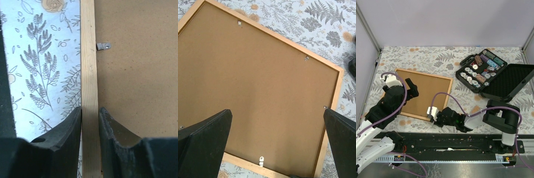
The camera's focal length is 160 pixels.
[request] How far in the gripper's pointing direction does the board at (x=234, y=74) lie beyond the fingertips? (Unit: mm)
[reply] 194
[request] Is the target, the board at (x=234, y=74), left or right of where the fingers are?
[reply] left
